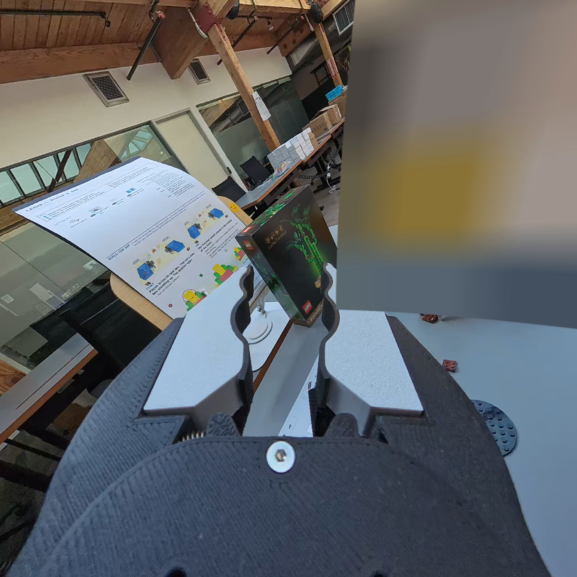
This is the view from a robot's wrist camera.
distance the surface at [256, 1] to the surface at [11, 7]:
154.8in
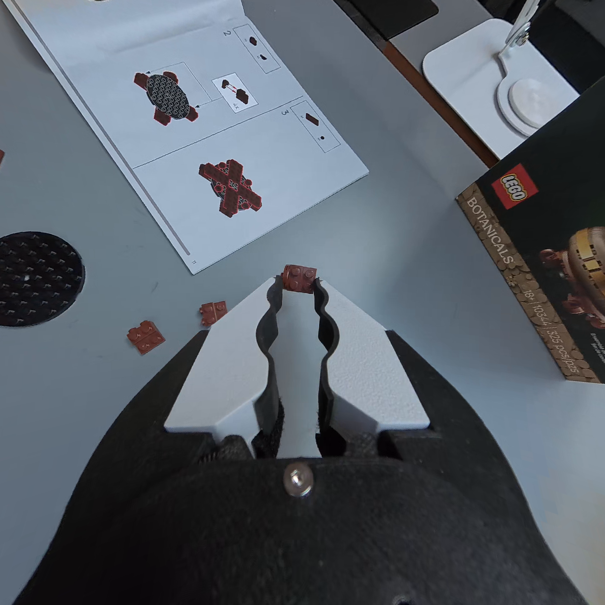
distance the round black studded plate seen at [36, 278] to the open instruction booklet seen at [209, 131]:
6.5in
